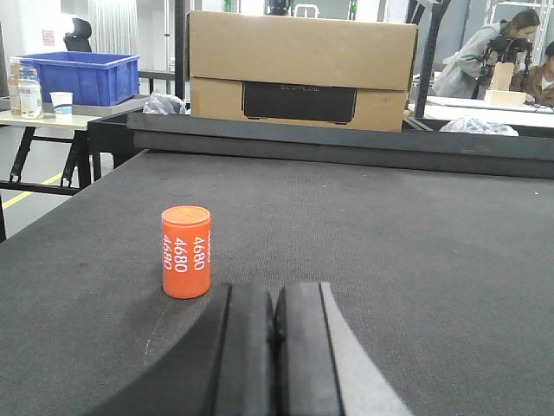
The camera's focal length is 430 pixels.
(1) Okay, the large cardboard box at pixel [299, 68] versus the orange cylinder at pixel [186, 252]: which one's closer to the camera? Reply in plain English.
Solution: Measured from the camera, the closer of the large cardboard box at pixel [299, 68] and the orange cylinder at pixel [186, 252] is the orange cylinder.
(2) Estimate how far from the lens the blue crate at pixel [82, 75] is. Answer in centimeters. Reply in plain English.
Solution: The z-distance from the camera to the blue crate at pixel [82, 75] is 152.2 cm.
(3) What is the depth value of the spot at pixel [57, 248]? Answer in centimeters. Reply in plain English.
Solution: The spot at pixel [57, 248] is at a depth of 51.7 cm.
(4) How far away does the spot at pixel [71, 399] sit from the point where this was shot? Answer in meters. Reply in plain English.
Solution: The spot at pixel [71, 399] is at a depth of 0.301 m.
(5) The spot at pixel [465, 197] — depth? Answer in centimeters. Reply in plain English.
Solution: In camera coordinates, the spot at pixel [465, 197] has a depth of 76.6 cm.
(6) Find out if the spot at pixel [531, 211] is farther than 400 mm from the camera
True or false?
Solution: true
